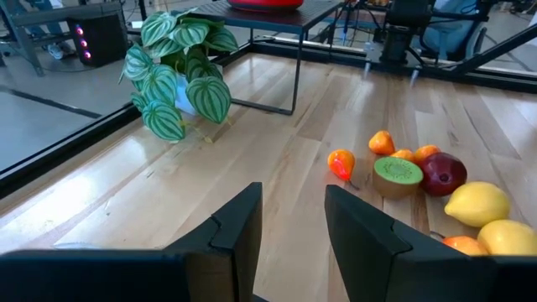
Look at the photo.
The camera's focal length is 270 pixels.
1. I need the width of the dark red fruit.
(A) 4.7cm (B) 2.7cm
A
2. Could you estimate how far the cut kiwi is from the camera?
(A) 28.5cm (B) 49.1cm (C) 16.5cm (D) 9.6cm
A
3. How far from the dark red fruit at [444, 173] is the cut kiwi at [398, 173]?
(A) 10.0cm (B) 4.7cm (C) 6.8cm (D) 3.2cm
B
